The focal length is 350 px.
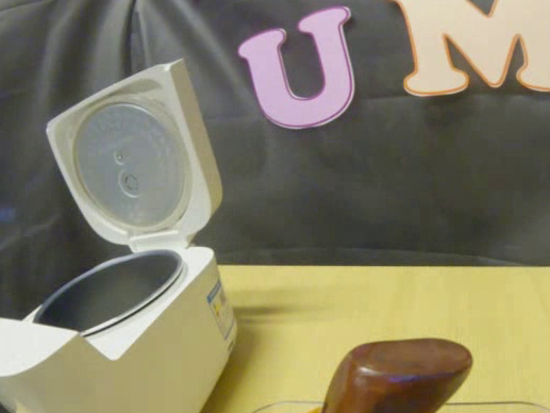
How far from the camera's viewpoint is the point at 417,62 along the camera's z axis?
1.938 ft

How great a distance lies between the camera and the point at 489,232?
598 millimetres

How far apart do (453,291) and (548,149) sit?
37.0cm

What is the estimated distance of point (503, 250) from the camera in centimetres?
58.8

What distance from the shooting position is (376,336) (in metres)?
0.417

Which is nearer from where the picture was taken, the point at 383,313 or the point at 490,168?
the point at 383,313

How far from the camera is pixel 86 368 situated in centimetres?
20.4

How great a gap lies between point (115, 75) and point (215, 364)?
92.1 cm

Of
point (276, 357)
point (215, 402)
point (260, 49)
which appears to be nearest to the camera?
point (215, 402)

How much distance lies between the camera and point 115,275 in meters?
0.444

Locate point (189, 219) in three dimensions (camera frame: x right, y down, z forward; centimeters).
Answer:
(-10.6, 1.5, 42.0)

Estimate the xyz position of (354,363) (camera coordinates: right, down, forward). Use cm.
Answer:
(1.7, 3.9, 6.6)

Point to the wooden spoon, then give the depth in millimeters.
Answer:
[382,406], 59 millimeters

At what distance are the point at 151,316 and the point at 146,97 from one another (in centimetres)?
26.9

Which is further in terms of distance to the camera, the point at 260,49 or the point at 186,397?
the point at 260,49

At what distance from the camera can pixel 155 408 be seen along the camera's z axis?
0.252 meters

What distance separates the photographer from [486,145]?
0.563 meters

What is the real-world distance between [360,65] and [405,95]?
0.386ft
